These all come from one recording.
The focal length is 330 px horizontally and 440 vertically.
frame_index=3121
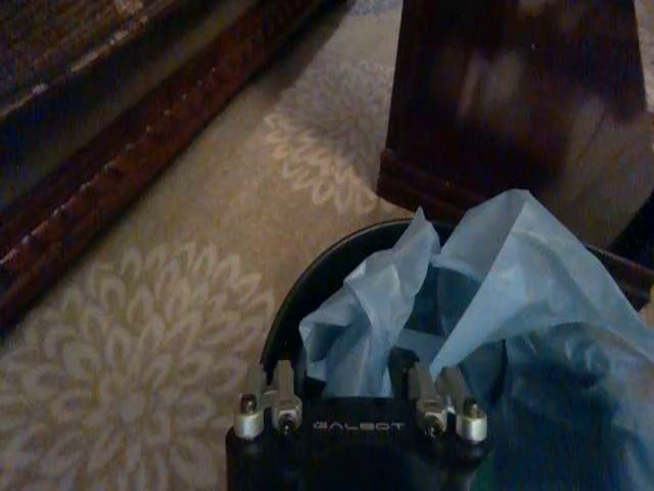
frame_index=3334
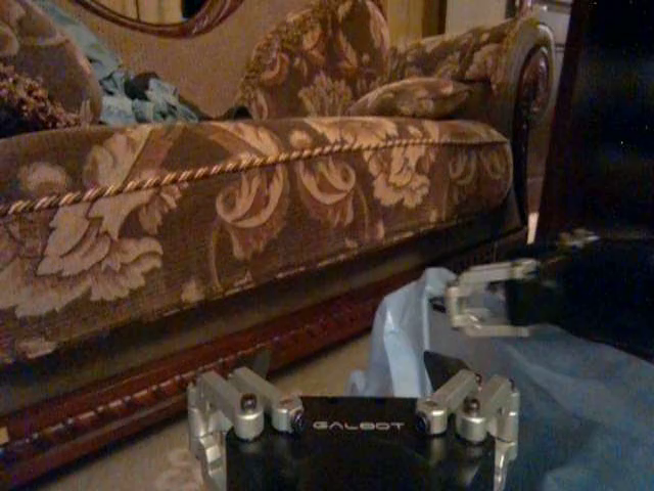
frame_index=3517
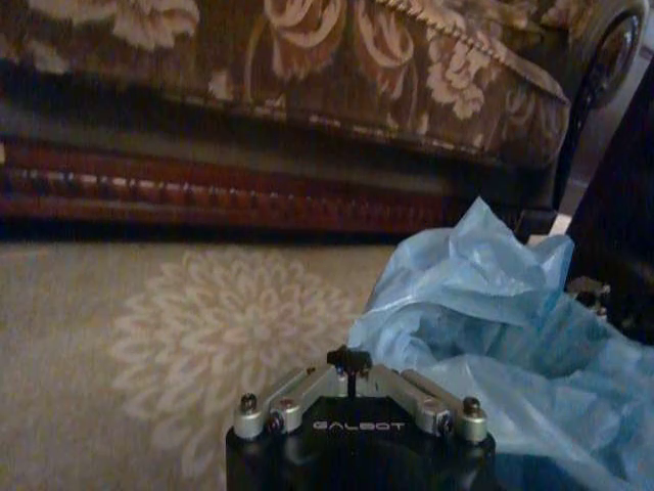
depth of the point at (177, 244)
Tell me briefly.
It's 27.0 in away.
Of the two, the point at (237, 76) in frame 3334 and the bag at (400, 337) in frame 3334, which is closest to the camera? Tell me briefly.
Looks like the bag at (400, 337) in frame 3334.
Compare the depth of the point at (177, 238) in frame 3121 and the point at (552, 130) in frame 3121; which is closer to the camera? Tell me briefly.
The point at (552, 130) in frame 3121 sits closer.
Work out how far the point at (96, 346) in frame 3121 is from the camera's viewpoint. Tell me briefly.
Estimated at 19.3 in.
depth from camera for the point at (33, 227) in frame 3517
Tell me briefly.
Looks like 23.1 in.
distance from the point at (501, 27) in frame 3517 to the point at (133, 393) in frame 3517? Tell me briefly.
About 44.4 in apart.
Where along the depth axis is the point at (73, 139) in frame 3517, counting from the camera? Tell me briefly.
I'd estimate 19.1 in.
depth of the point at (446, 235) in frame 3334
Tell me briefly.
About 41.5 in from the camera.
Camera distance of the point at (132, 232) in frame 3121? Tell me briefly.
The depth is 23.6 in.
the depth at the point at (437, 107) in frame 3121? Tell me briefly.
Close to 20.9 in.
